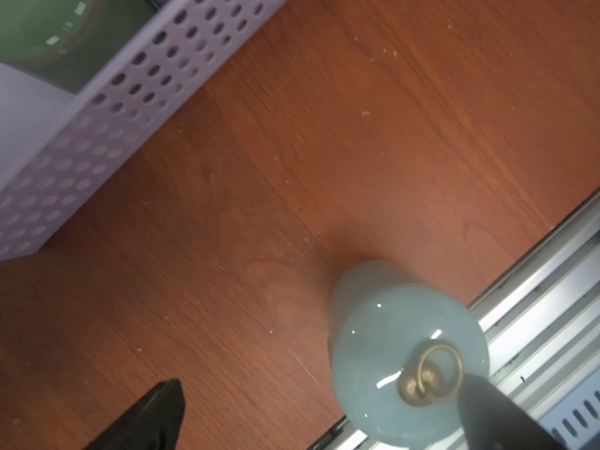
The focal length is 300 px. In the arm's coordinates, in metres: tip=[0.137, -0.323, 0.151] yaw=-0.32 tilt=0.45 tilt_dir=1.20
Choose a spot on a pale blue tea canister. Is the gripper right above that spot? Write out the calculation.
Pale blue tea canister: at (407, 350)
Going straight down, the gripper lands at: (319, 282)
Gap right in the image ≈ 0.041 m
Gap up in the image ≈ -0.010 m
Image right, in the arm's axes = (cos(yaw), sin(yaw)) = (cos(-0.32), sin(-0.32)) = (0.949, -0.315)
Image up, in the arm's axes = (-sin(yaw), cos(yaw)) = (0.315, 0.949)
Move = gap right * image right + gap up * image up = 0.041 * (0.949, -0.315) + (-0.010) * (0.315, 0.949) = (0.036, -0.022) m
Goal = tip + move = (0.137, -0.323) + (0.036, -0.022) = (0.173, -0.345) m
Length of the move = sqrt(0.036^2 + (-0.022)^2) = 0.042 m
Lined up (within 0.02 m)? 0.042 >= 0.02, so no
